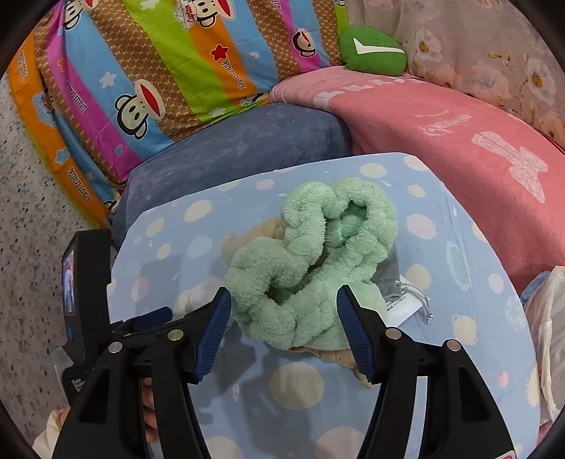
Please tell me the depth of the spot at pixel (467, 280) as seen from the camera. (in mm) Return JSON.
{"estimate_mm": 197}
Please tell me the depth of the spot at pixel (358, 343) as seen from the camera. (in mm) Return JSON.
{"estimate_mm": 80}
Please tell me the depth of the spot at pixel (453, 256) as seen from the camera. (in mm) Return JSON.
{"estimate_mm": 223}
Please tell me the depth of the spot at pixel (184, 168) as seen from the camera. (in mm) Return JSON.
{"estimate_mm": 541}
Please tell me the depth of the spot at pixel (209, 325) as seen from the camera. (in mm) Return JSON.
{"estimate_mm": 82}
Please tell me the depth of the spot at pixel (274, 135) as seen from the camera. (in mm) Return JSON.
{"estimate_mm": 587}
